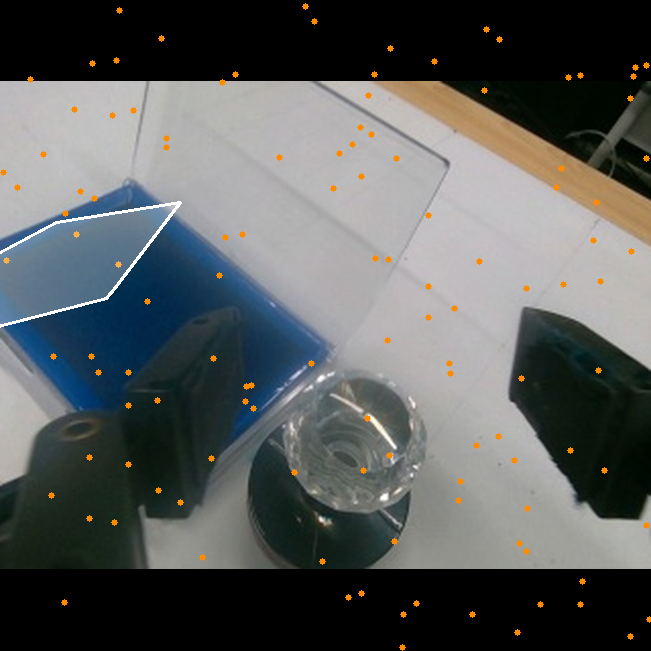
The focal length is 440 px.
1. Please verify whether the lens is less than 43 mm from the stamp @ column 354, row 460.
no
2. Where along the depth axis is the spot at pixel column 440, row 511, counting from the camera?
The camera is 164 mm from the spot at pixel column 440, row 511.
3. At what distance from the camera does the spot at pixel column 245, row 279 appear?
Depth: 195 mm.
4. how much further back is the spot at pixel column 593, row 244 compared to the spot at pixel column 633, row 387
Roughly 208 mm.
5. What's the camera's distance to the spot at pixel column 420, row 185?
Its depth is about 150 mm.
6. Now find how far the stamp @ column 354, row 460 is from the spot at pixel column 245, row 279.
About 114 mm, straight-line.
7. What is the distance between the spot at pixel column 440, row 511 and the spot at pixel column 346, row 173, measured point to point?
Close to 132 mm.
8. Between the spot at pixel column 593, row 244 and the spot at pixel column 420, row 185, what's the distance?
Looks like 185 mm.
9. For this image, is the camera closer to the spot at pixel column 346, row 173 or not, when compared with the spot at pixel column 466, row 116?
yes
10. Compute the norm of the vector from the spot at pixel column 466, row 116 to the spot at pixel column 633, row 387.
I get 377 mm.
